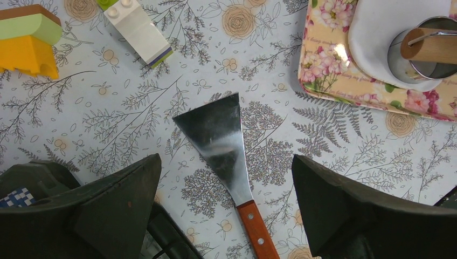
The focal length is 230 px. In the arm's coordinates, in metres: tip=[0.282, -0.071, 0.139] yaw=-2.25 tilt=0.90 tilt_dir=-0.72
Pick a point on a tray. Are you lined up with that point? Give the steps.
Tray: at (332, 79)
Going straight down, the gripper lands at: (221, 151)
Offset right in the picture ~ 0.134 m
Offset up in the picture ~ 0.087 m
Picture right, in the arm's axes = (cos(yaw), sin(yaw)) = (cos(-2.25), sin(-2.25)) = (-0.628, -0.778)
Picture up, in the arm's axes = (-sin(yaw), cos(yaw)) = (0.778, -0.628)
Move = offset right * picture right + offset up * picture up = 0.134 * (-0.628, -0.778) + 0.087 * (0.778, -0.628) = (-0.016, -0.159) m
Goal = tip + move = (0.282, -0.071) + (-0.016, -0.159) = (0.266, -0.230) m
Length of the move = sqrt((-0.016)**2 + (-0.159)**2) = 0.160 m
Lined up (within 0.02 m)? 0.160 >= 0.02, so no
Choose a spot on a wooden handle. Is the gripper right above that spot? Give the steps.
Wooden handle: at (248, 210)
Going straight down, the gripper lands at: (221, 151)
Offset right in the picture ~ 0.031 m
Offset up in the picture ~ -0.069 m
Picture right, in the arm's axes = (cos(yaw), sin(yaw)) = (cos(-2.25), sin(-2.25)) = (-0.628, -0.778)
Picture up, in the arm's axes = (-sin(yaw), cos(yaw)) = (0.778, -0.628)
Move = offset right * picture right + offset up * picture up = 0.031 * (-0.628, -0.778) + (-0.069) * (0.778, -0.628) = (-0.073, 0.019) m
Goal = tip + move = (0.282, -0.071) + (-0.073, 0.019) = (0.209, -0.052) m
Length of the move = sqrt((-0.073)**2 + 0.019**2) = 0.075 m
Lined up (within 0.02 m)? 0.075 >= 0.02, so no
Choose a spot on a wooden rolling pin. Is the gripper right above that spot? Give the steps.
Wooden rolling pin: at (435, 49)
Going straight down, the gripper lands at: (221, 151)
Offset right in the picture ~ 0.202 m
Offset up in the picture ~ 0.100 m
Picture right, in the arm's axes = (cos(yaw), sin(yaw)) = (cos(-2.25), sin(-2.25)) = (-0.628, -0.778)
Picture up, in the arm's axes = (-sin(yaw), cos(yaw)) = (0.778, -0.628)
Move = offset right * picture right + offset up * picture up = 0.202 * (-0.628, -0.778) + 0.100 * (0.778, -0.628) = (-0.049, -0.220) m
Goal = tip + move = (0.282, -0.071) + (-0.049, -0.220) = (0.233, -0.291) m
Length of the move = sqrt((-0.049)**2 + (-0.220)**2) = 0.225 m
Lined up (within 0.02 m)? 0.225 >= 0.02, so no
